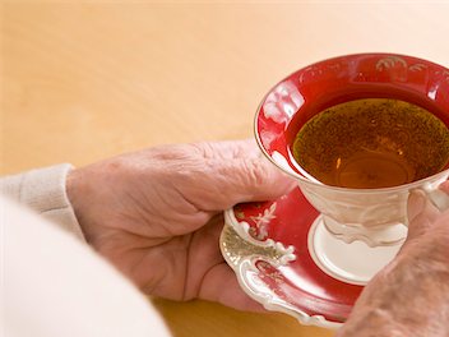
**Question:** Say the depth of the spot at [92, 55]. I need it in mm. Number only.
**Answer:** 716

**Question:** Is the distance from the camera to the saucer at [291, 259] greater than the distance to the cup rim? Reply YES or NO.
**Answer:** YES.

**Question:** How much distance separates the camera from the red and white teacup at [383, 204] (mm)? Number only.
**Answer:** 483

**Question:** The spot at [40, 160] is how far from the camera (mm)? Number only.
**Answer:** 646

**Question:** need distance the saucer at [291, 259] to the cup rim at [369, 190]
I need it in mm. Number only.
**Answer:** 89

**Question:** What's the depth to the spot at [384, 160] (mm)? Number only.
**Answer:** 524

